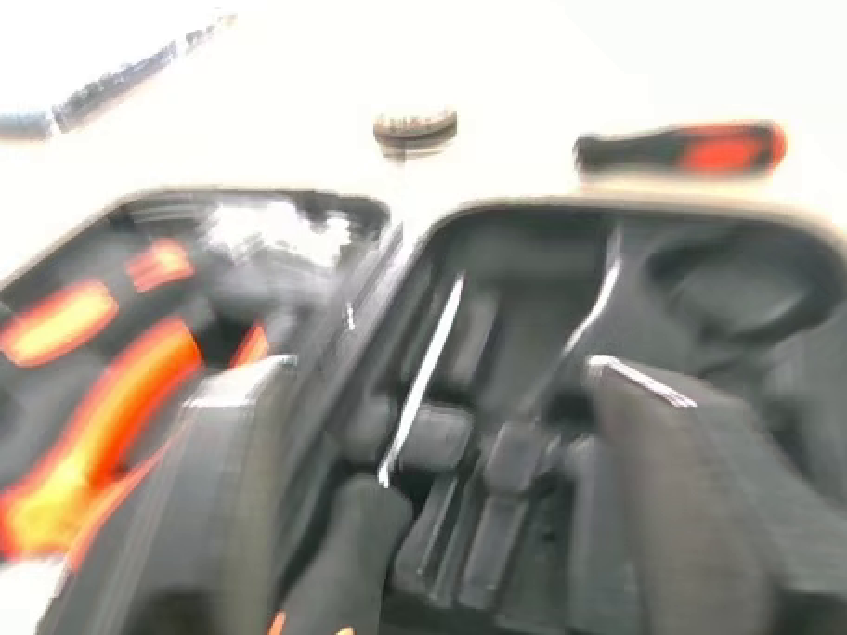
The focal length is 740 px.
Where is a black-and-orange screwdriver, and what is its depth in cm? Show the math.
Position in the image: (730, 147)
Edges: (577, 159), (786, 146)
Size in pixels = sqrt((786 - 577)**2 + (159 - 146)**2) = 209 px
Actual size ~ 8.5 cm
Depth = focal length * actual size / size in pixels = 740 * 8.5 / 209 = 30.1 cm
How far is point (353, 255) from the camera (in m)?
0.245
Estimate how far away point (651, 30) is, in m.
0.444
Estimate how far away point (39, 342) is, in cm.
22.4
